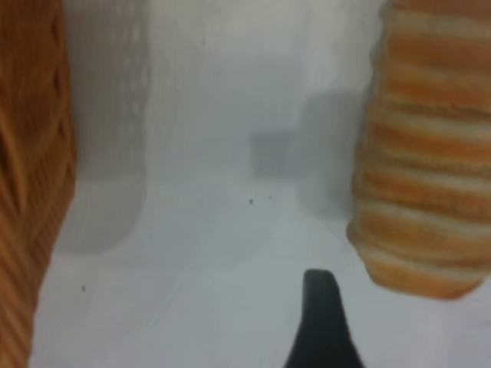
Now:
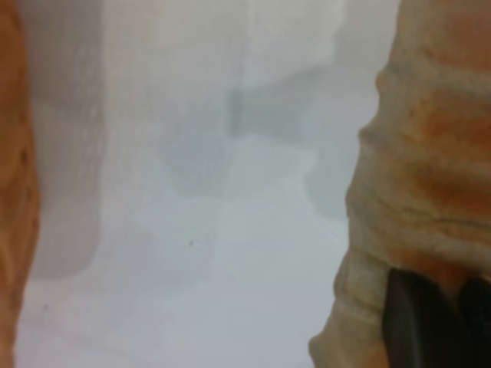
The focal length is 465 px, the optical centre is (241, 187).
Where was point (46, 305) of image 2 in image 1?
[85, 283]
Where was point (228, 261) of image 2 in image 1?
[294, 224]
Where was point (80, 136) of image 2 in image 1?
[119, 70]
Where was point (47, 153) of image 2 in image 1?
[82, 94]
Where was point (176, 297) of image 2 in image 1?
[232, 271]
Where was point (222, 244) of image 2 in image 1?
[286, 203]
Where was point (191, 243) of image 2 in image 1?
[249, 202]
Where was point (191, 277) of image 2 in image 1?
[250, 246]
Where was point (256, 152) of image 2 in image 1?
[328, 78]
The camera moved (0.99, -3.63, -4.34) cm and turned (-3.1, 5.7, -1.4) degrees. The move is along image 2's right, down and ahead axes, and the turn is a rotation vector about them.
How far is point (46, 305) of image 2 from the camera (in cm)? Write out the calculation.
In image 1: (85, 283)
Lens distortion: small
Without the rotation = (85, 283) rotated by (3.1, -5.7, 1.4) degrees = (31, 256)
Shift in y = 256 - 305 = -49 px
Pixels from centre = 256 - 187 = 69 px
Depth = (focal length · move down - pixels from centre · move ahead) / shift = (465 · (-3.63) - 69 · (-4.34)) / (-49) = (-1687.95 - (-299.46)) / (-49) = -1388.49 / (-49) = 28.3 cm
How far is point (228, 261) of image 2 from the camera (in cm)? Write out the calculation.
In image 1: (294, 224)
Lens distortion: small
Without the rotation = (294, 224) rotated by (3.1, -5.7, 1.4) degrees = (247, 199)
Shift in y = 199 - 261 = -62 px
Pixels from centre = 199 - 187 = 12 px
Depth = (focal length · move down - pixels from centre · move ahead) / shift = (465 · (-3.63) - 12 · (-4.34)) / (-62) = (-1687.95 - (-52.08)) / (-62) = -1635.87 / (-62) = 26.4 cm
